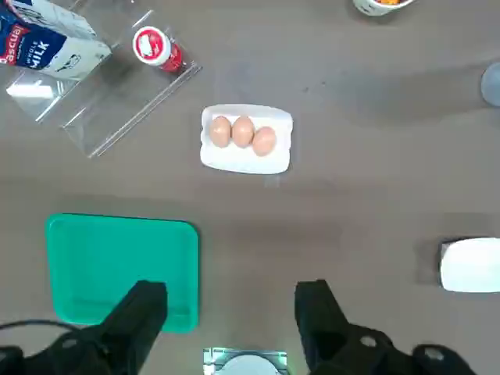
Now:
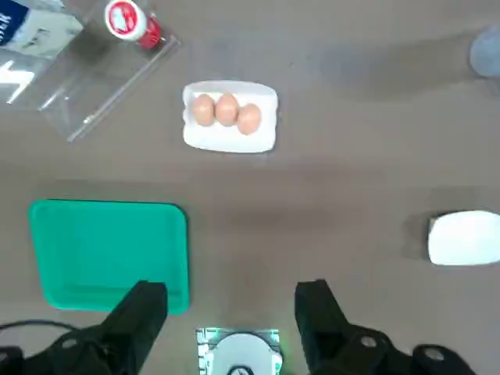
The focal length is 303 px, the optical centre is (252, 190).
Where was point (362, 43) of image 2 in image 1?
[375, 72]
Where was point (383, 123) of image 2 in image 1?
[395, 148]
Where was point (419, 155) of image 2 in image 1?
[430, 180]
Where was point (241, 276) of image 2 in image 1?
[250, 296]
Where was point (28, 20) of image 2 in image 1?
[63, 47]
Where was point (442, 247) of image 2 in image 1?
[455, 273]
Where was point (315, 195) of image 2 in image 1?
[326, 217]
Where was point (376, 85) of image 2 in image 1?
[389, 112]
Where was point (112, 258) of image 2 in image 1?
[123, 274]
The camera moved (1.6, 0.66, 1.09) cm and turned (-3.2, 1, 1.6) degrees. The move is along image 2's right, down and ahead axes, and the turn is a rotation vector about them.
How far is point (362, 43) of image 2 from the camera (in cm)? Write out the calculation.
Match in image 1: (375, 72)
Lens distortion: small
With the camera's turn undone = (375, 72) rotated by (3.2, -1, -1.6) degrees = (368, 50)
Shift in y = 50 − 43 = 7 px, too small to triangulate
Depth ≈ 54.1 cm
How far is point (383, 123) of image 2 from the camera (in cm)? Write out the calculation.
Match in image 1: (395, 148)
Lens distortion: small
With the camera's turn undone = (395, 148) rotated by (3.2, -1, -1.6) degrees = (388, 127)
Shift in x = 388 − 383 = 5 px, too small to triangulate
Depth ≈ 57.9 cm
